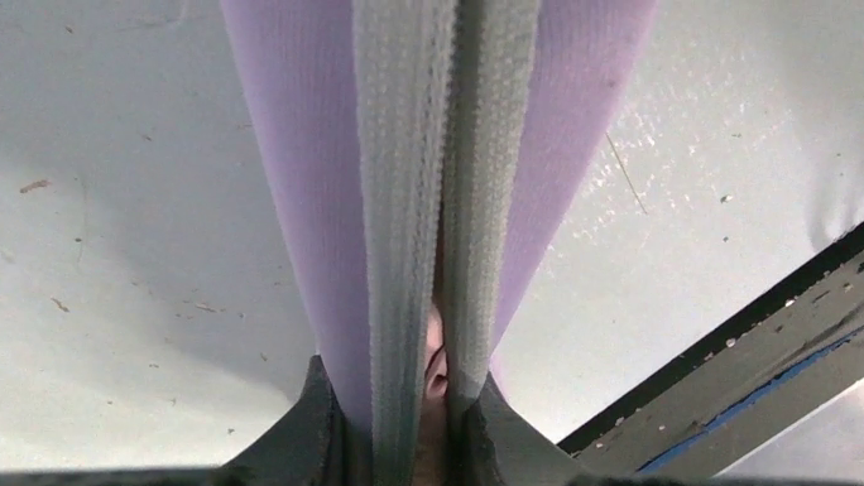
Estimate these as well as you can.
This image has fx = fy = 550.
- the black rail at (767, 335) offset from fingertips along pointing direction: 8.2 centimeters.
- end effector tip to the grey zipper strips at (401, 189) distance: 8.7 centimeters.
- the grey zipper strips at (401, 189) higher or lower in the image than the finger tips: Higher.
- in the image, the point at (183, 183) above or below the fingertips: Above.
